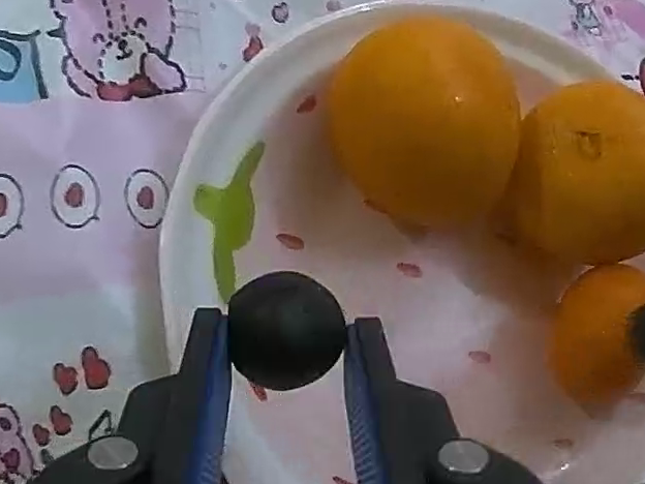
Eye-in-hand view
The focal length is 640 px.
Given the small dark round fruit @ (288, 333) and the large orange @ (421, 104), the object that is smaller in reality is the small dark round fruit.
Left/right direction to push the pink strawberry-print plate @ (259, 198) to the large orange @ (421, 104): right.
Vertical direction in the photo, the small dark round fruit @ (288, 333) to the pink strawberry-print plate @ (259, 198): up.
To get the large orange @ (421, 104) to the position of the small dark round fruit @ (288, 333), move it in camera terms 36 mm left, 47 mm down and 59 mm back.
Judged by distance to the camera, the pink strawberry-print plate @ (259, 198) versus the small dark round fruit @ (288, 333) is farther.
